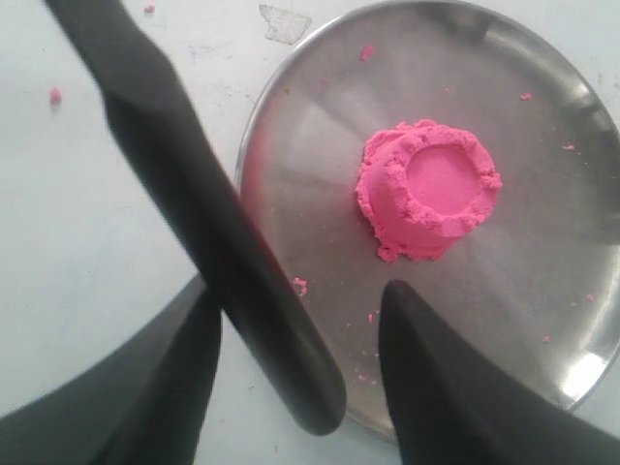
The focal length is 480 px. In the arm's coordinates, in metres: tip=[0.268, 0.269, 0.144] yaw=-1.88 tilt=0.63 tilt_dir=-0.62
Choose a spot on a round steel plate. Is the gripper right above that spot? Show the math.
Round steel plate: at (526, 286)
Where the gripper would land: (247, 331)
Offset right in the picture ~ 0.154 m
Offset up in the picture ~ 0.026 m
Picture right, in the arm's axes = (cos(yaw), sin(yaw)) = (cos(-1.88), sin(-1.88)) = (-0.304, -0.953)
Picture up, in the arm's axes = (-sin(yaw), cos(yaw)) = (0.953, -0.304)
Move = offset right * picture right + offset up * picture up = 0.154 * (-0.304, -0.953) + 0.026 * (0.953, -0.304) = (-0.022, -0.155) m
Target = tip + move = (0.268, 0.269) + (-0.022, -0.155) = (0.246, 0.114) m
Length of the move = sqrt((-0.022)**2 + (-0.155)**2) = 0.157 m
Lined up (within 0.02 m)? 0.157 >= 0.02, so no
